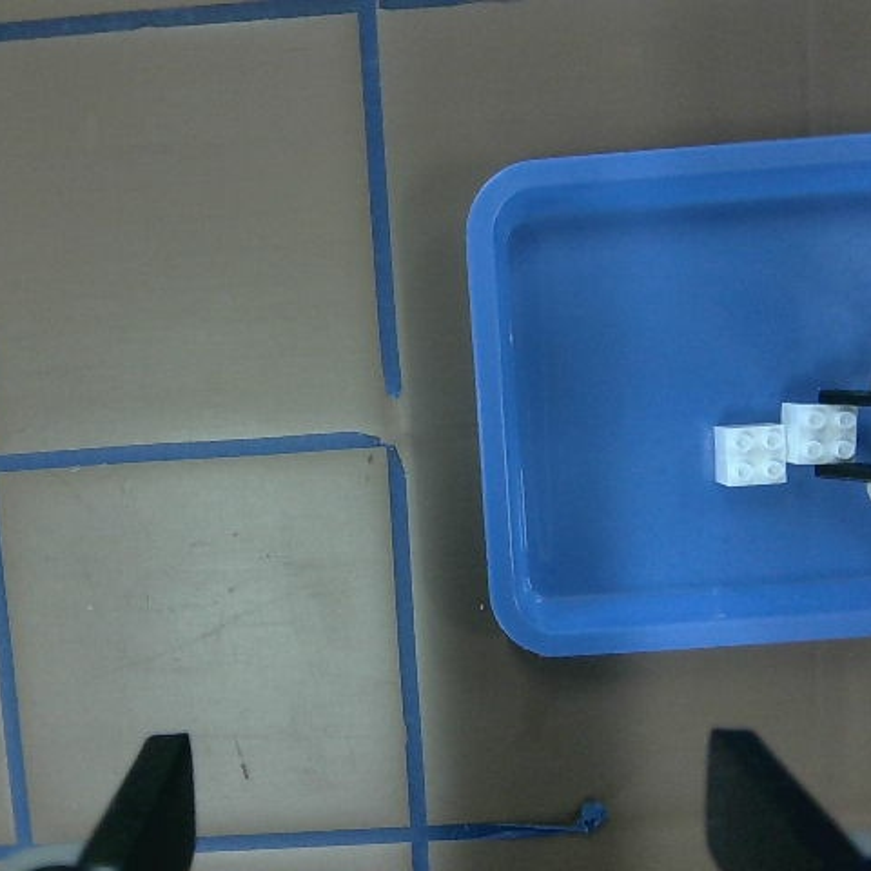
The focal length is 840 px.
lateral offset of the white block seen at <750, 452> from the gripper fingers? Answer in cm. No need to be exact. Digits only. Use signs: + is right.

18

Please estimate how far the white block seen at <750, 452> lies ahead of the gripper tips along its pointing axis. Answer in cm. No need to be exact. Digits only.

31

